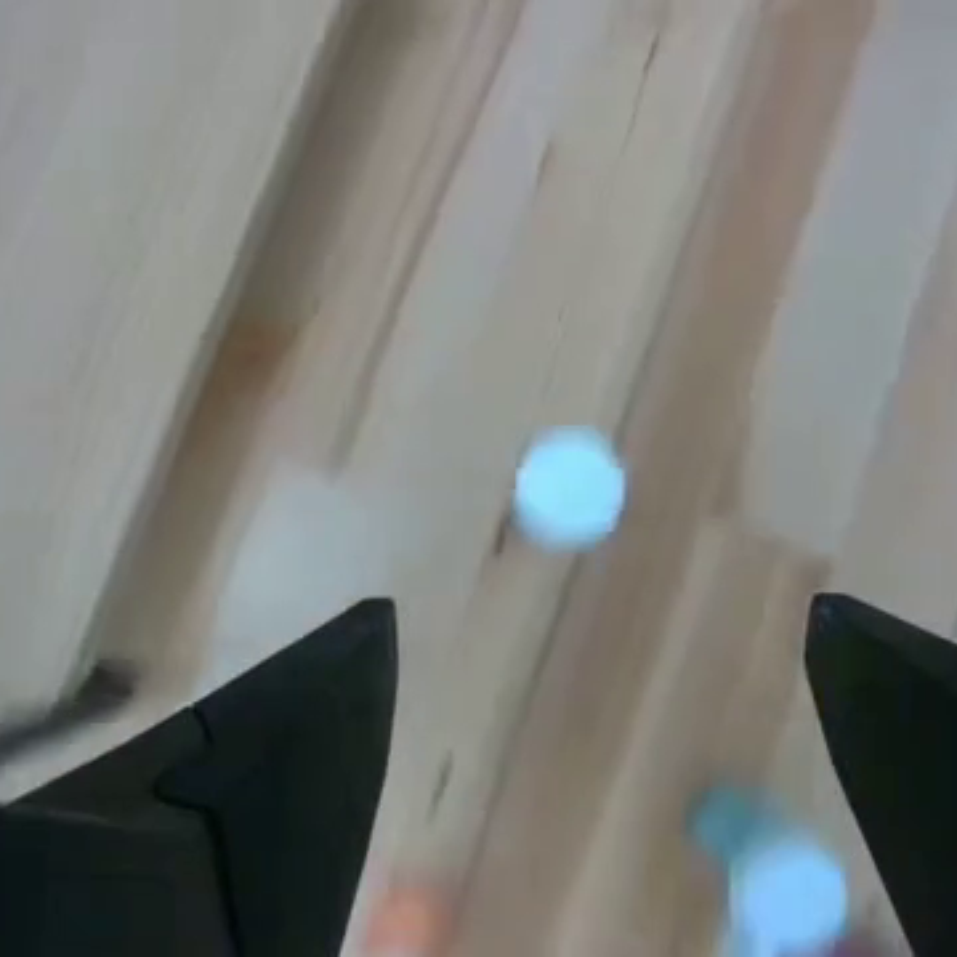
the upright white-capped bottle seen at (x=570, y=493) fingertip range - 0.10 metres
